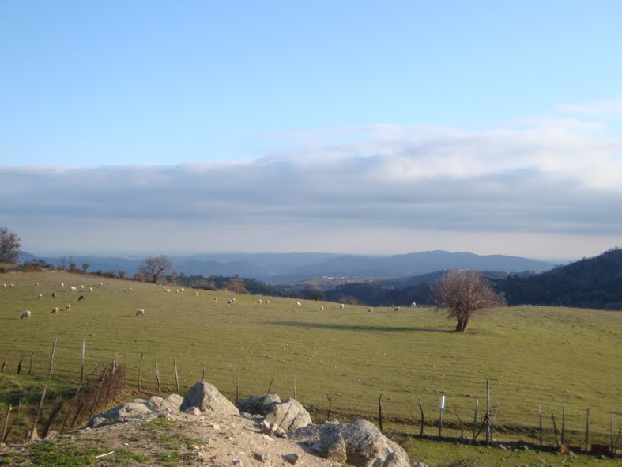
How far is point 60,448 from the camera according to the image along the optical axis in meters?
13.0

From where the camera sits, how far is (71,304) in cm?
7173

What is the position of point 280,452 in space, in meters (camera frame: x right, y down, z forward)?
(-0.80, 5.87, 14.60)

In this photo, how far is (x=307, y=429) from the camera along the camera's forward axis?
17526mm

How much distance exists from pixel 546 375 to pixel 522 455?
68.0ft

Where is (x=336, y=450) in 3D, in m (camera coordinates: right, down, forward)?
(0.72, 6.17, 15.35)

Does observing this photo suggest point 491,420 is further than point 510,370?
No

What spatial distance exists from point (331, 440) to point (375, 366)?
29.8m

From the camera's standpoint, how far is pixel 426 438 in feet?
94.4

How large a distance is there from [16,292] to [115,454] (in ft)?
244

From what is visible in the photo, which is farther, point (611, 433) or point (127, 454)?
point (611, 433)

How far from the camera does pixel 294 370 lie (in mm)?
41508

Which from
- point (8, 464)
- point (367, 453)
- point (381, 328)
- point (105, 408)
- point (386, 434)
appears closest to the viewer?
point (8, 464)

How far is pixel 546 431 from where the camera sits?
29886 mm

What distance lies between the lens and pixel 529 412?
33.0 meters

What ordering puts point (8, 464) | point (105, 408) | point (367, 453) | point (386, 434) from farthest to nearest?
point (105, 408), point (386, 434), point (367, 453), point (8, 464)

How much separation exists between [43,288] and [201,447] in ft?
255

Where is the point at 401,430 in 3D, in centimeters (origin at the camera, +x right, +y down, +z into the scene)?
(491, 1068, 2904)

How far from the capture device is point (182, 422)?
1581cm

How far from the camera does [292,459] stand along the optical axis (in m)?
13.9

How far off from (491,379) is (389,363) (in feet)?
28.2

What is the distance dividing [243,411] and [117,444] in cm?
844

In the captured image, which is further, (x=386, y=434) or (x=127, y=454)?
(x=386, y=434)
